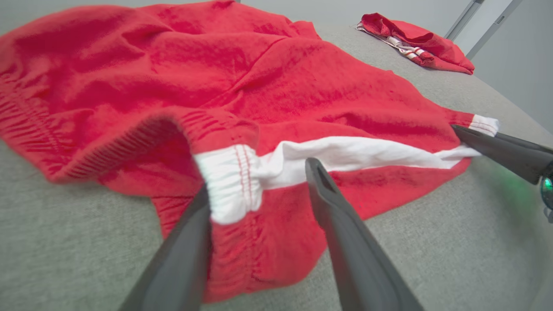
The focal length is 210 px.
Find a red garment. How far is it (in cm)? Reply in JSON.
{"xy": [427, 49], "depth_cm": 35.4}
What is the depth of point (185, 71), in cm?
13.7
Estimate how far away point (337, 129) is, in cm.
13.3
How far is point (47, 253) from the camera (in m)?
0.086
